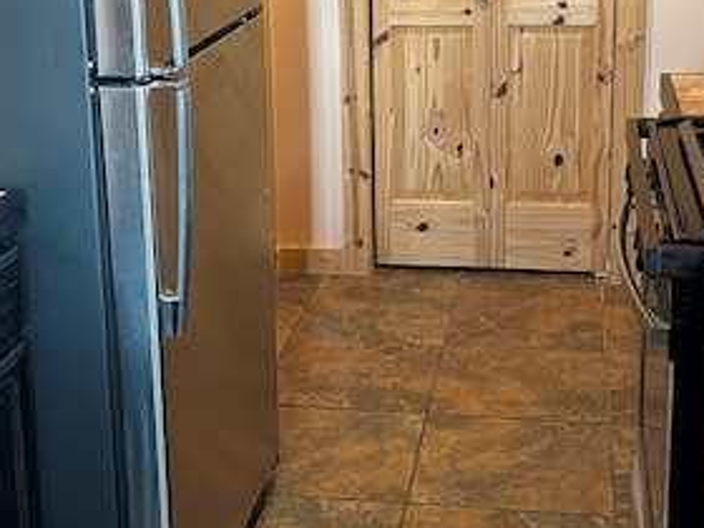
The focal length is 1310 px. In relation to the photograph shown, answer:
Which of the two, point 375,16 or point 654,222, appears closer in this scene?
point 654,222

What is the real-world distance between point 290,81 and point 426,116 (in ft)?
1.50

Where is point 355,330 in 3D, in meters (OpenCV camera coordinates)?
(0.01, 0.20, 3.94)

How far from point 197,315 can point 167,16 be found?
1.86 ft

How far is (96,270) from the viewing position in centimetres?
212

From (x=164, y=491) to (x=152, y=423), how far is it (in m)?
0.13

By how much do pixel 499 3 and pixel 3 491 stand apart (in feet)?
8.19

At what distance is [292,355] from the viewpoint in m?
3.76

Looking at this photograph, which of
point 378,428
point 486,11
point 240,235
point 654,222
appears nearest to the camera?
point 654,222

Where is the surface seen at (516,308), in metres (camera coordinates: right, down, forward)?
(0.51, 0.13, 4.10)

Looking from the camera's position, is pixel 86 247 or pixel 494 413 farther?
pixel 494 413

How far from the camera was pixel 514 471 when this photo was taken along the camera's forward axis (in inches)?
122

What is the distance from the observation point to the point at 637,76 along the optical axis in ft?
13.3

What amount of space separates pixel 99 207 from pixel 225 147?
1.34 feet

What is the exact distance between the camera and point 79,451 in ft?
7.33

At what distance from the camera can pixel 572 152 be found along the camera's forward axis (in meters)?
4.21

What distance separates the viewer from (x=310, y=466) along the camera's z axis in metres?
3.14

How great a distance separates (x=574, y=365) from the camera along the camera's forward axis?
3672 mm

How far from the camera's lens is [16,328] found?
2131 millimetres

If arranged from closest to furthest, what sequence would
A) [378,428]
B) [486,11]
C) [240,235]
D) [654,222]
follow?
[654,222] → [240,235] → [378,428] → [486,11]

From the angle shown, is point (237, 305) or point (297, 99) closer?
point (237, 305)

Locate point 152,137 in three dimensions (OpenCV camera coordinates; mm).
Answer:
(-317, -201, 2056)

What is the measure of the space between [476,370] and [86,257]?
175cm
